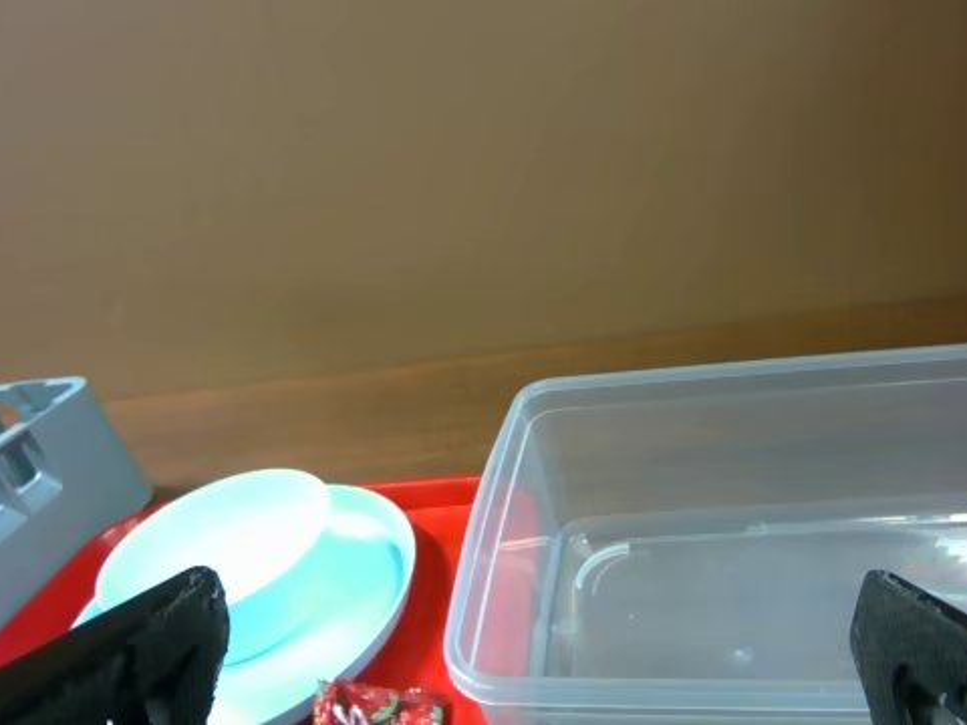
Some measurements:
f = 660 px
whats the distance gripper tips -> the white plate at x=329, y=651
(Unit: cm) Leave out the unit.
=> 27
